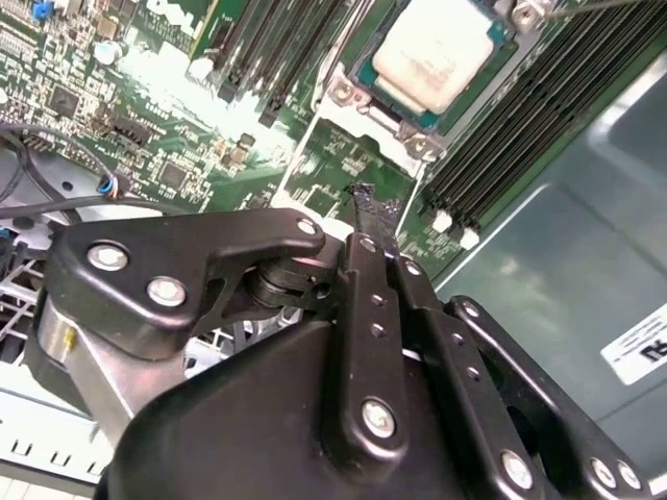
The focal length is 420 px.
[request] From the viewpoint of this shot, is the small flat square cpu near (433,53) under 0.09 m away?
[reply] no
[request] How much distance separates the camera from pixel (57,205)? Tell me briefly.
[reply] The z-distance from the camera to pixel (57,205) is 0.205 m.
[request] Say the depth of pixel (659,267). Tell me briefly.
[reply] The distance from the camera to pixel (659,267) is 0.149 m.
[request] What is the depth value of pixel (612,307)? Tell me briefly.
[reply] The distance between the lens and pixel (612,307) is 0.157 m.
[request] For the log: distance between pixel (455,322) and the small flat square cpu near (433,53)? Tell me briefly.
[reply] The Euclidean distance from pixel (455,322) to the small flat square cpu near (433,53) measures 0.131 m.
